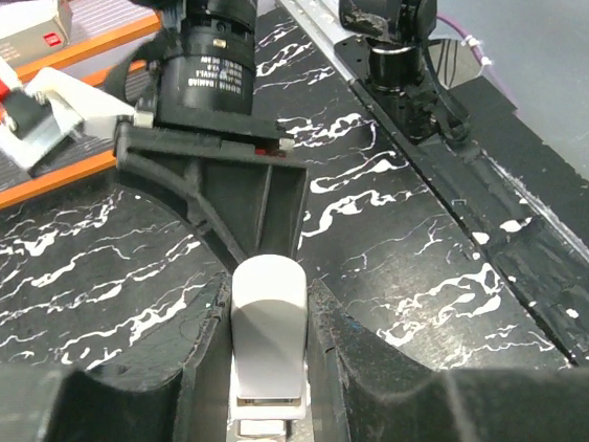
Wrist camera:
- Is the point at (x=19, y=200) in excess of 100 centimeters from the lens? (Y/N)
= N
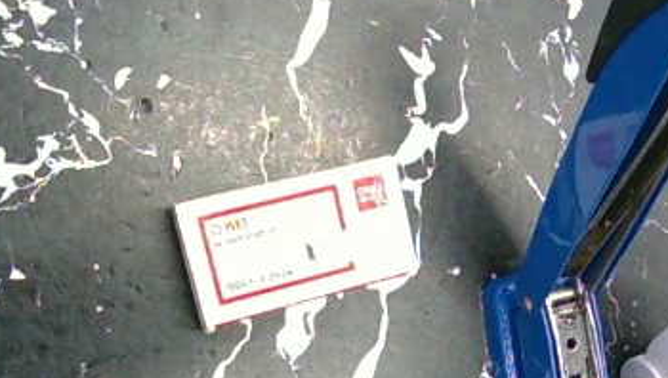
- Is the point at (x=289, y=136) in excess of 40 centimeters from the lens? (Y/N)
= N
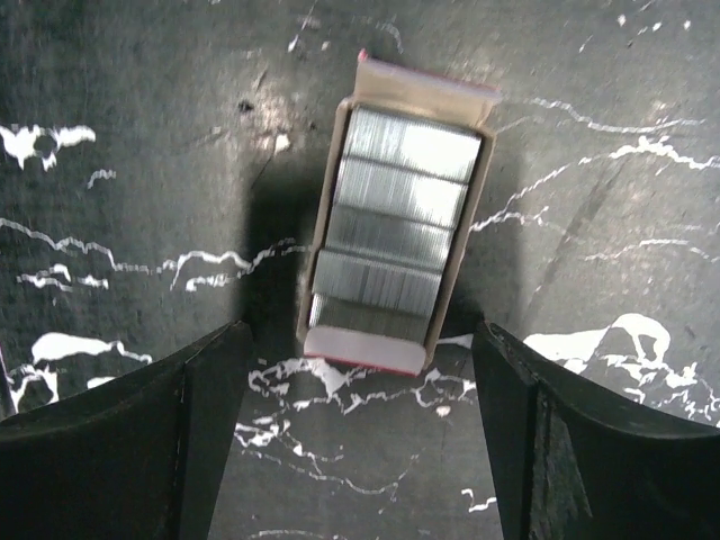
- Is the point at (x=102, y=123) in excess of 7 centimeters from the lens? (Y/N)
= Y
